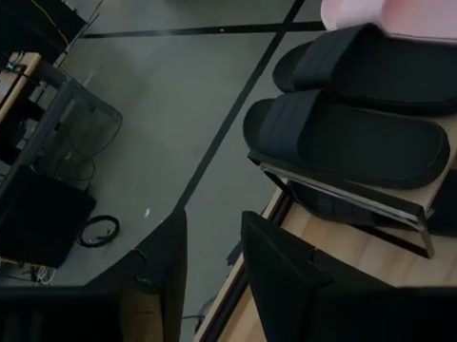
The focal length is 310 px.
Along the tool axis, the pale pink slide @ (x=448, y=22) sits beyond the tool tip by 27 centimetres.
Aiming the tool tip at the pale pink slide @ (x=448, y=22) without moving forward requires 28 centimetres to the right and 10 centimetres up.
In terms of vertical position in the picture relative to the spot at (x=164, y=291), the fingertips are further up.
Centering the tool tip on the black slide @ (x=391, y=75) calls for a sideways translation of 22 centimetres to the right.
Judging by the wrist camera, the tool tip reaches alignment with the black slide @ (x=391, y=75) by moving up.
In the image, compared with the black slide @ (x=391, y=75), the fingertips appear lower.
